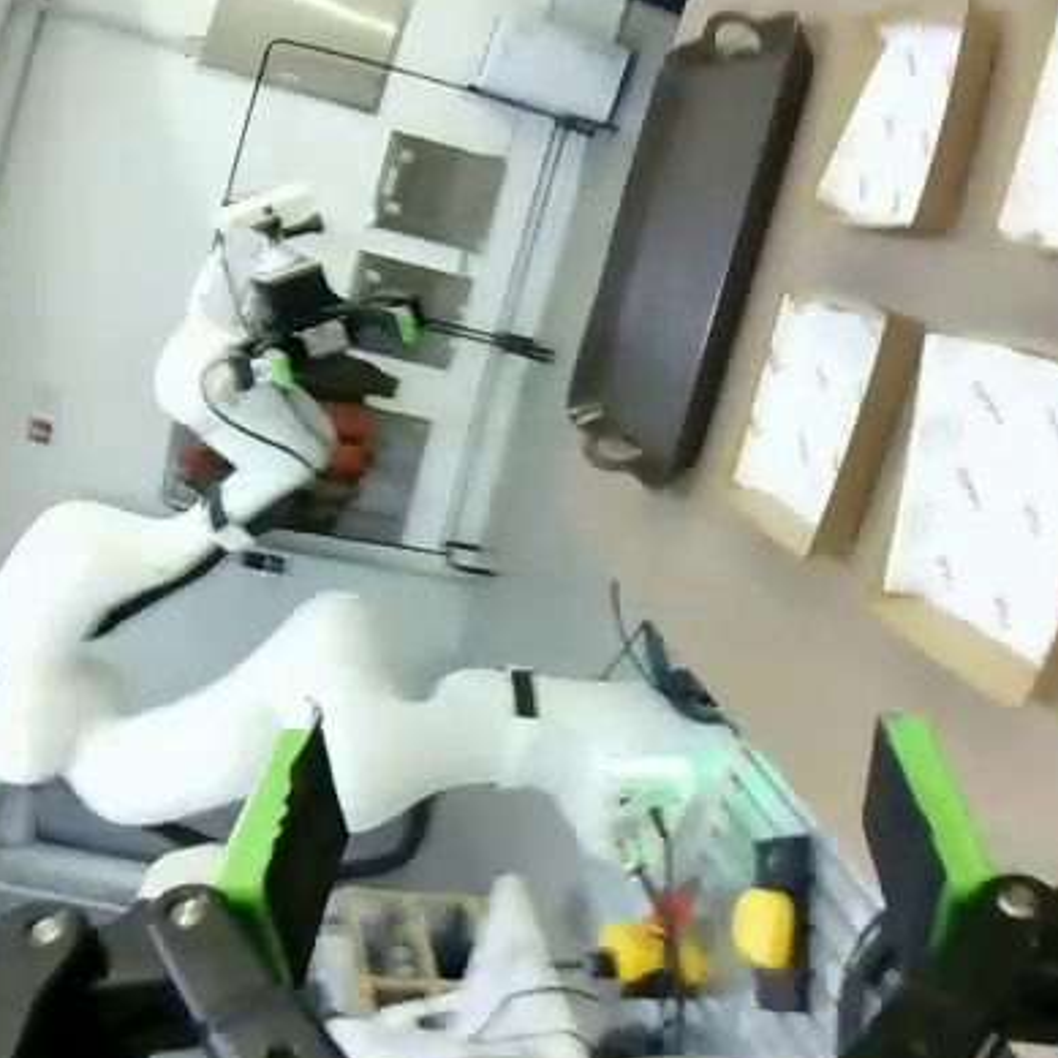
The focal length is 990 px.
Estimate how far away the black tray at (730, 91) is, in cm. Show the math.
Physical size ≈ 41.3 cm
Opposite edges: (618, 470), (751, 21)
Apparent size = √((751 − 618)² + (470 − 21)²) = 468 px
Distance from the camera = focal length × physical size / apparent size = 990 × 41.3 / 468 = 87.4 cm
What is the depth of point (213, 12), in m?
3.575
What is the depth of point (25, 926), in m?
0.083
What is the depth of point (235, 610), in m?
4.148
